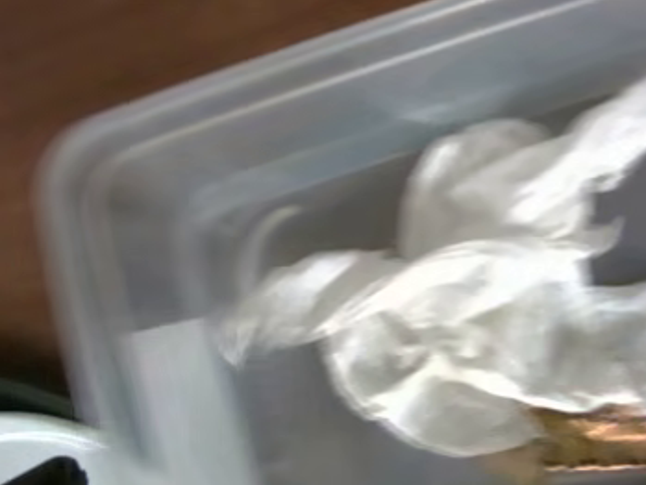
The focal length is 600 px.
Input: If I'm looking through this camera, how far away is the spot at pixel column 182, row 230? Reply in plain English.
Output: That's 25.3 centimetres.
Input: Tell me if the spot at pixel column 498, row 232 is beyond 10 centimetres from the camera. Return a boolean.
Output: true
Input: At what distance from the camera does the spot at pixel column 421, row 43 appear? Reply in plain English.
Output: 19.6 centimetres or so.
